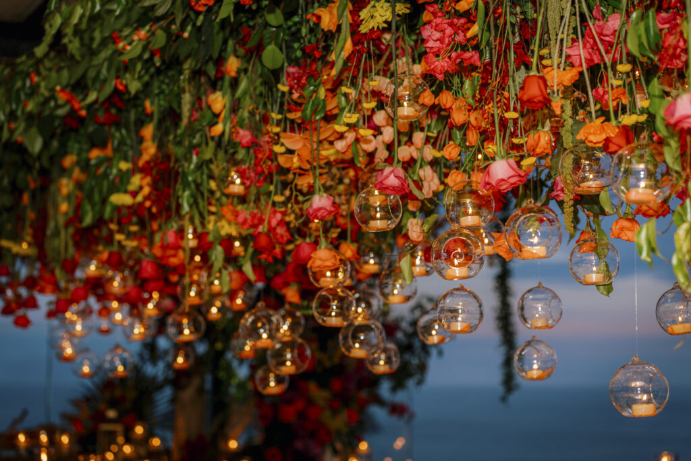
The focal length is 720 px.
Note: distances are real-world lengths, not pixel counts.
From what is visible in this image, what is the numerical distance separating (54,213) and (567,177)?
2633mm

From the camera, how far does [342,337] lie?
2051mm

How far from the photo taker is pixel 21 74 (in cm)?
257

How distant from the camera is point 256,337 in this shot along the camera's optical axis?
2139 millimetres

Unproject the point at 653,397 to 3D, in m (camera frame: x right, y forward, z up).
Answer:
(0.58, 1.36, -0.32)

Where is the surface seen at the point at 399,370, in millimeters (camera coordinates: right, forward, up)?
(315, 4176, -810)

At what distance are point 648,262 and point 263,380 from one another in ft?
5.28

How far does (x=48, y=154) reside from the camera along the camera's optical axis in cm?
291

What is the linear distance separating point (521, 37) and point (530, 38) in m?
0.02

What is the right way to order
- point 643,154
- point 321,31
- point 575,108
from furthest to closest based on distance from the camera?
point 321,31, point 575,108, point 643,154

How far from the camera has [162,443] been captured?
16.9 feet

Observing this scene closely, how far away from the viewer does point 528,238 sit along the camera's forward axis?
1304mm

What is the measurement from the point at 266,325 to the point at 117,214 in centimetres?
95

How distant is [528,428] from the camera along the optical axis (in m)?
3.87

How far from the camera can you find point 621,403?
1379mm

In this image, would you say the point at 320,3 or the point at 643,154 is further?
the point at 320,3

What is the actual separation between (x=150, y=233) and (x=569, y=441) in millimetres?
2372

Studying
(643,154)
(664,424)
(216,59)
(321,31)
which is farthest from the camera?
(664,424)

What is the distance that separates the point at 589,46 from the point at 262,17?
876 mm

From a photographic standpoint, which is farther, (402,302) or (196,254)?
(196,254)

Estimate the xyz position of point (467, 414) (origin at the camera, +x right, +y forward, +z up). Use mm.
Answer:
(699, 4109, -1048)

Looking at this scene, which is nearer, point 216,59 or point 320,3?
point 320,3

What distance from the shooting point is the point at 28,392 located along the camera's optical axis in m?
6.68
